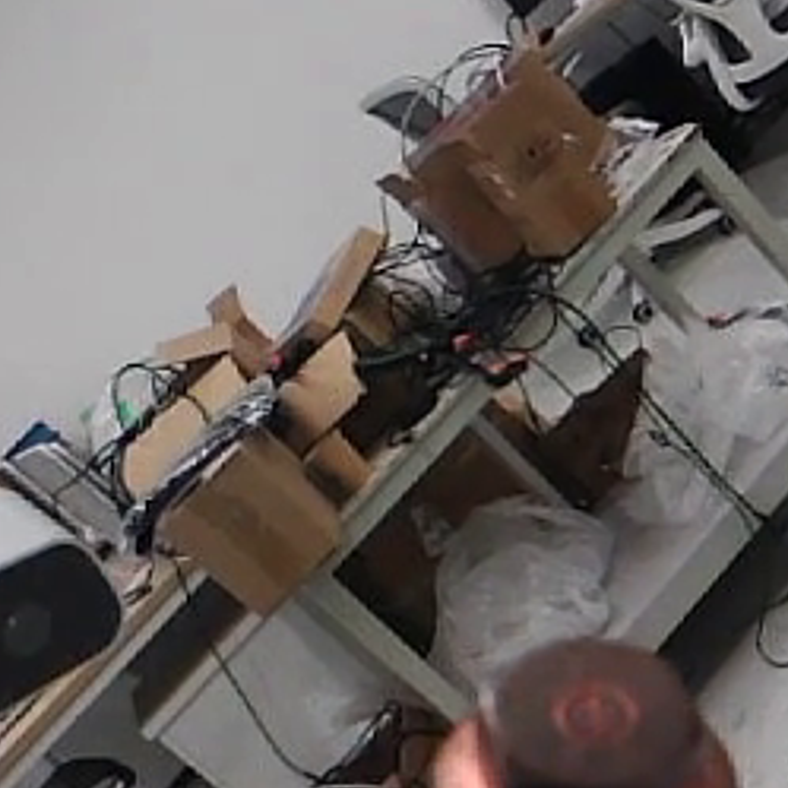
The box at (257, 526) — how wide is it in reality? 8.3 in
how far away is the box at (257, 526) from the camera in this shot 91.2 in
